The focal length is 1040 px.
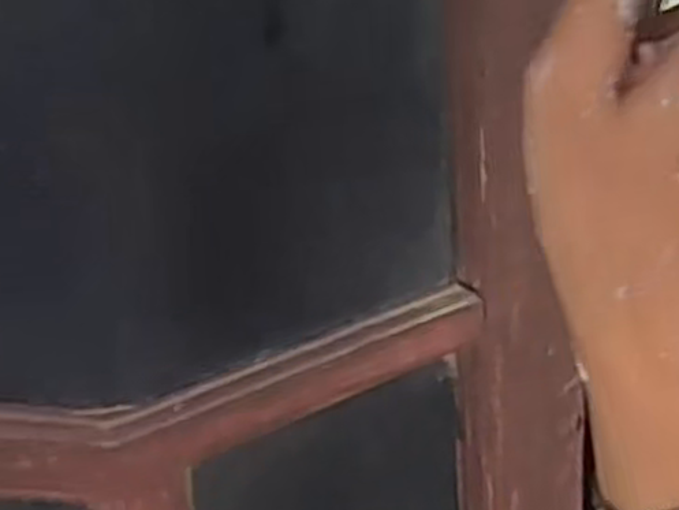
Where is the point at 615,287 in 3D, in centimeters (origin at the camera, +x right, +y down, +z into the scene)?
(7.1, 0.8, 26.5)

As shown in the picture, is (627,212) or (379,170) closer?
(627,212)

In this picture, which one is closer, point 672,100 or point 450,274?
point 672,100

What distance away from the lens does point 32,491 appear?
1.189 feet

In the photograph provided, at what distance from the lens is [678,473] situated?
27.2 cm

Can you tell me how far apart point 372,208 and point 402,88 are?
0.048 m

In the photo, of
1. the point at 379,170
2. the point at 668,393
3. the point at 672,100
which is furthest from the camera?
the point at 379,170

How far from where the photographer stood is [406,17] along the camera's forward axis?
1.264ft

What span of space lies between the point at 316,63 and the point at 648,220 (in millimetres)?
157

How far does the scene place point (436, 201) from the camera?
420 millimetres

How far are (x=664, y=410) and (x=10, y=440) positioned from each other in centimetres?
20.8

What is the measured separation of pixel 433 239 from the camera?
426mm

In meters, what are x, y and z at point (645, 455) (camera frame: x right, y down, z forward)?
(0.082, 0.054, 0.276)

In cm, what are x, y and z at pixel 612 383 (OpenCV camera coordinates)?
(7.3, 3.4, 27.6)

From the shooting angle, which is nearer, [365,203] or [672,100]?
[672,100]

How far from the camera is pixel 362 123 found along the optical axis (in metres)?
0.392

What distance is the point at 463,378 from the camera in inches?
18.26

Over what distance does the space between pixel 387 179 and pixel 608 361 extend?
0.506ft

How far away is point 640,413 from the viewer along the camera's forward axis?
0.274 m

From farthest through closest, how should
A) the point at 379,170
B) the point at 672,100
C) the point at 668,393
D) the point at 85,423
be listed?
the point at 379,170 > the point at 85,423 > the point at 668,393 > the point at 672,100

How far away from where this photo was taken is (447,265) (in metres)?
0.434

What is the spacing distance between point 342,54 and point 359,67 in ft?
0.033
